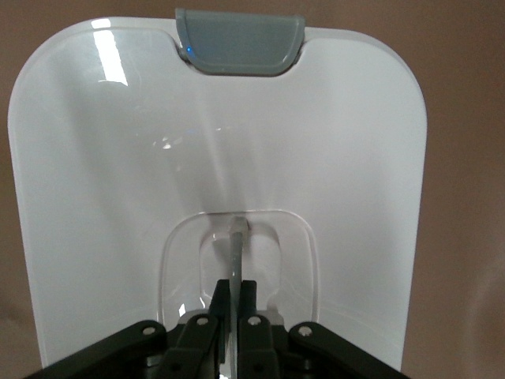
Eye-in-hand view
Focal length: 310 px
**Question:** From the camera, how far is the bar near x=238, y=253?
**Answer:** 142 millimetres

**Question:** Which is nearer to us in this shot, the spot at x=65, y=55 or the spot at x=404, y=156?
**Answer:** The spot at x=65, y=55

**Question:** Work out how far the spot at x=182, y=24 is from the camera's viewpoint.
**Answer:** 136 millimetres

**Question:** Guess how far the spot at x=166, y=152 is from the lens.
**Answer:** 154 millimetres

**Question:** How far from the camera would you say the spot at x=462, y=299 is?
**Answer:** 472 millimetres

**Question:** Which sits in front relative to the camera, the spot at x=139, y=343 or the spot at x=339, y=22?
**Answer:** The spot at x=139, y=343

